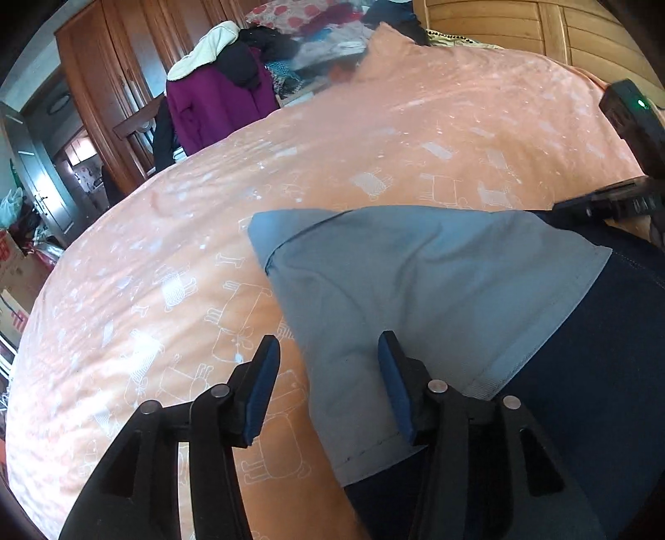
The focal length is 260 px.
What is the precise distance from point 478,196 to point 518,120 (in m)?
0.283

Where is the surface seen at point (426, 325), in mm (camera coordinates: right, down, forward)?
(46, 24, 117)

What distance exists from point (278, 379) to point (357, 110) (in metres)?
0.547

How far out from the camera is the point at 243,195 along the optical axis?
0.298 metres

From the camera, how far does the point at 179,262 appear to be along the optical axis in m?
0.236

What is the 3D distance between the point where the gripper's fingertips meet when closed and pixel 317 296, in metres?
0.030

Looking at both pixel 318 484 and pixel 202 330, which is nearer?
pixel 318 484

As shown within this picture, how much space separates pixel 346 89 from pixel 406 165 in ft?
2.419

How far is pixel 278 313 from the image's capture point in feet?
0.522

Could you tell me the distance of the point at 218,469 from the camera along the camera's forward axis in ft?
0.143

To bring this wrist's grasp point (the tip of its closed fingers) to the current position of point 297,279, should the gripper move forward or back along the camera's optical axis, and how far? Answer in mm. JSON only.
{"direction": "forward", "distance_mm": 30}

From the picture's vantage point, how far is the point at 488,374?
0.089 m

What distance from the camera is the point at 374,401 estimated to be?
0.097 meters

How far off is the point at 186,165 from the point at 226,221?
20.44 inches

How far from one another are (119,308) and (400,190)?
325 millimetres

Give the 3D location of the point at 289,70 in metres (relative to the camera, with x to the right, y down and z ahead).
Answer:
(-0.216, -1.060, 0.997)

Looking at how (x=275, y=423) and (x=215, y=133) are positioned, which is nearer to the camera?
(x=275, y=423)

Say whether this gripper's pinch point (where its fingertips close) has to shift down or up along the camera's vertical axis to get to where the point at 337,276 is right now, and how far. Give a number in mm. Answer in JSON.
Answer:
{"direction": "up", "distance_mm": 34}

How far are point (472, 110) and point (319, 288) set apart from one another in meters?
0.434

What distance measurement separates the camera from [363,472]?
0.078 meters

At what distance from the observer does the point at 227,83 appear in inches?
34.24

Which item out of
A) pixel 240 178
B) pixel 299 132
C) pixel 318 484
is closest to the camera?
pixel 318 484

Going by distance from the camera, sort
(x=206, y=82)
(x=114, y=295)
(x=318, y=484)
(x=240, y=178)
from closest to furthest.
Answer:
1. (x=318, y=484)
2. (x=114, y=295)
3. (x=240, y=178)
4. (x=206, y=82)

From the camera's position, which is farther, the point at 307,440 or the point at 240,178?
the point at 240,178

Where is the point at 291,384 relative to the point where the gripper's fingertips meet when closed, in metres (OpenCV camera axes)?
(-0.021, 0.022, -0.006)

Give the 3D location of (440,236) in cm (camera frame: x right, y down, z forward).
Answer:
(6.9, -2.4, 14.9)

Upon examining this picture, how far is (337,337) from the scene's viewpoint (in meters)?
0.127
